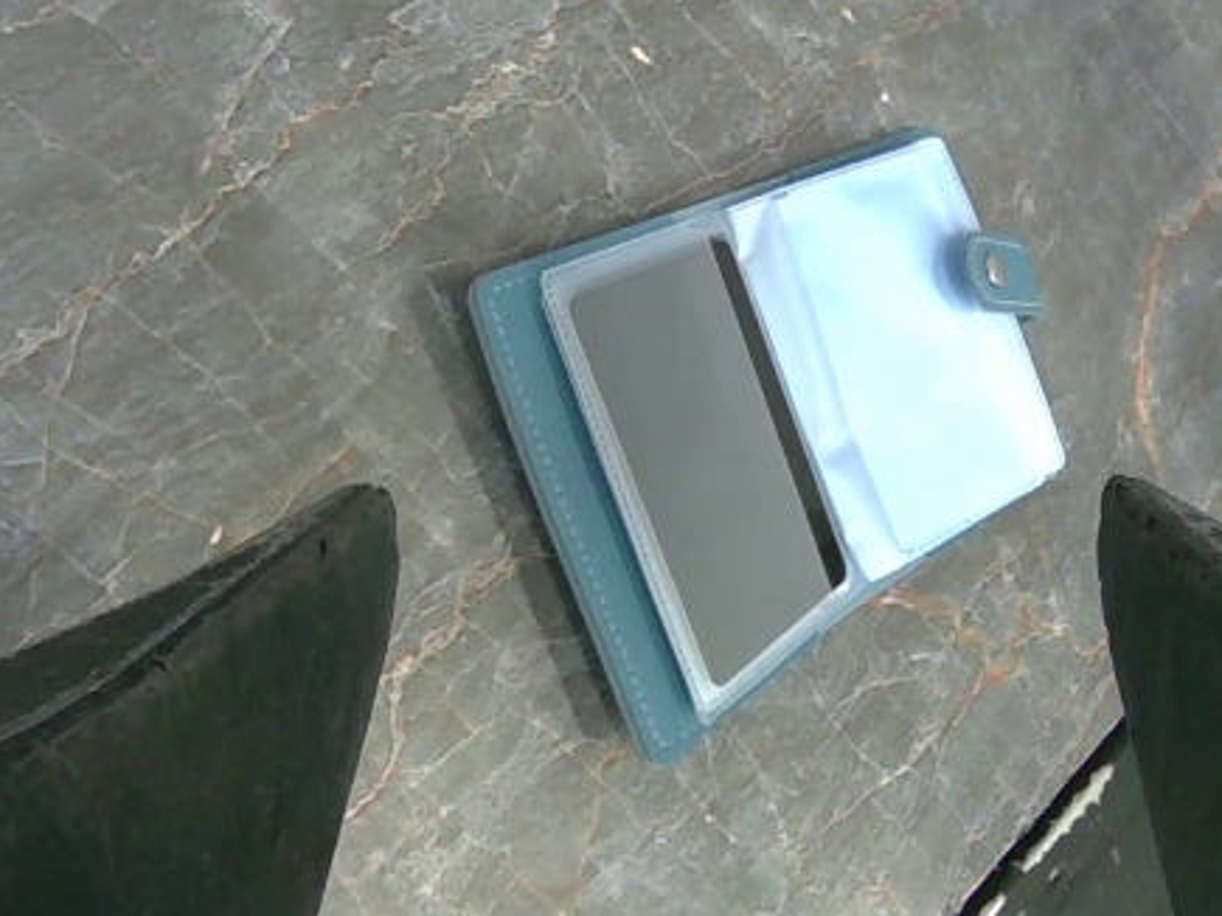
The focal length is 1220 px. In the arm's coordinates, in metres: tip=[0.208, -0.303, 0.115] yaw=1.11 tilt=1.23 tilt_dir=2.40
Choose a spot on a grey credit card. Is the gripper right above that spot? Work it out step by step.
Grey credit card: at (667, 335)
Going straight down, the gripper lands at: (408, 570)
Gap right in the picture ≈ 0.048 m
Gap up in the picture ≈ 0.051 m
Picture right, in the arm's axes = (cos(yaw), sin(yaw)) = (cos(1.11), sin(1.11)) = (0.445, 0.896)
Picture up, in the arm's axes = (-sin(yaw), cos(yaw)) = (-0.896, 0.445)
Move = gap right · picture right + gap up · picture up = 0.048 · (0.445, 0.896) + 0.051 · (-0.896, 0.445) = (-0.024, 0.066) m
Goal = tip + move = (0.208, -0.303) + (-0.024, 0.066) = (0.184, -0.237) m
Distance to move = √((-0.024)² + 0.066²) = 0.070 m
Lined up (within 0.02 m)? 0.070 ≥ 0.02, so no
